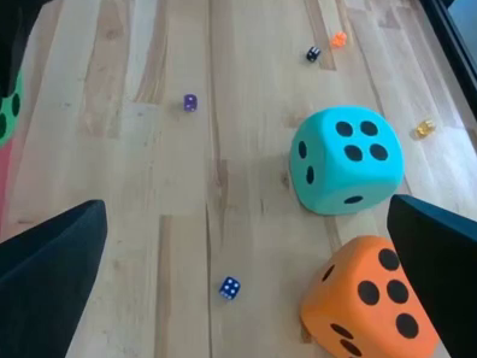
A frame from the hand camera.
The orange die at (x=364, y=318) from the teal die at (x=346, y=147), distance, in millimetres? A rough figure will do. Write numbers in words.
One hundred forty-one millimetres.
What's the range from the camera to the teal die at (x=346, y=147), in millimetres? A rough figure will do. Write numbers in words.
Three hundred forty-three millimetres.
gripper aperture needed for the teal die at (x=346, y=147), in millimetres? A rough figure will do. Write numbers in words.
One hundred three millimetres.
